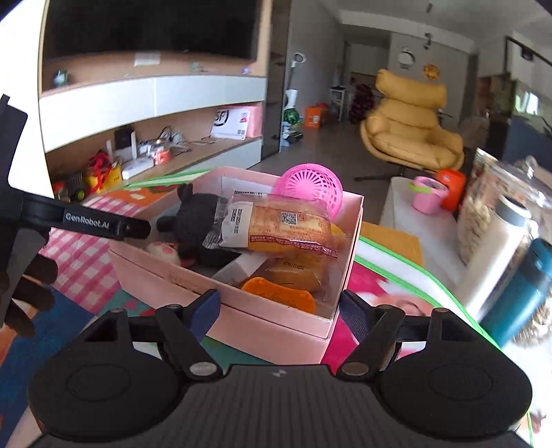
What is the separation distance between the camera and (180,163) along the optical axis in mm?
1345

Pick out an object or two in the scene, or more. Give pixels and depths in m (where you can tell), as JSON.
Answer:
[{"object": "black woolly toy", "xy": [196, 217], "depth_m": 0.235}, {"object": "long wooden shelf", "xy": [207, 151], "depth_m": 1.554}, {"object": "big dark screen", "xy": [151, 24]}, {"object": "yellow padded chair", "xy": [411, 134]}, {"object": "pink cardboard box", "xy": [276, 319], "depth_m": 0.135}, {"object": "white table", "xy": [413, 220], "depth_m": 0.665}]

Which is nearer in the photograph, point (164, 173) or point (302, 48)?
point (164, 173)

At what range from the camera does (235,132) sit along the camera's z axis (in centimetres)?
186.1

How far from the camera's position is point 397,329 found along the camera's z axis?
0.075 metres

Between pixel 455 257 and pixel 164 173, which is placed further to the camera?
pixel 164 173

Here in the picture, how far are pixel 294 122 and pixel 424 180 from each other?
206.7 cm

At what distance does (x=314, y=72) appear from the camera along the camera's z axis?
3628 millimetres

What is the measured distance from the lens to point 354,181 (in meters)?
2.001

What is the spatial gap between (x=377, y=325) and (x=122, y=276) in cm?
21.2

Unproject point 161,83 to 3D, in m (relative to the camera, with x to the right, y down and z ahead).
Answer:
(-0.560, -0.705, 0.974)

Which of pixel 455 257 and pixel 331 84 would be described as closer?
pixel 455 257

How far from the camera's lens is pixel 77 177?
2.759 feet

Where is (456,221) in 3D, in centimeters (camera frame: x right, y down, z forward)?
(56.8, -3.6, 68.5)

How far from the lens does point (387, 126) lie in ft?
5.297

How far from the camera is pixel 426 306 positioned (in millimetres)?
230

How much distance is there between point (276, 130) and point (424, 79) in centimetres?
390.9

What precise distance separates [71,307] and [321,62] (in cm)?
482.5
